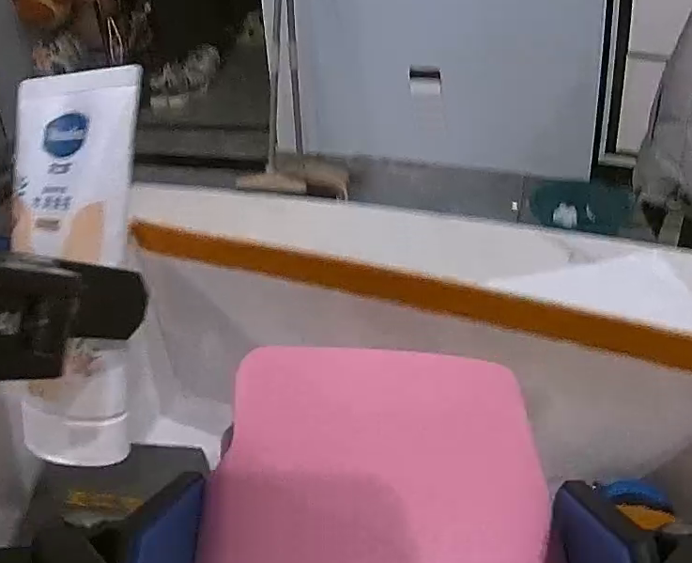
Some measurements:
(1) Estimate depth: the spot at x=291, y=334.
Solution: Approximately 0.284 m.
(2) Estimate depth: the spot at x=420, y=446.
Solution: Approximately 0.128 m.
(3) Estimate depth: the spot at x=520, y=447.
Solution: Approximately 0.130 m.
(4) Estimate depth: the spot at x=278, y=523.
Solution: Approximately 0.117 m.
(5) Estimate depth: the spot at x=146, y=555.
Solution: Approximately 0.100 m.
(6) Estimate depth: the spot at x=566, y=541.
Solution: Approximately 0.116 m.
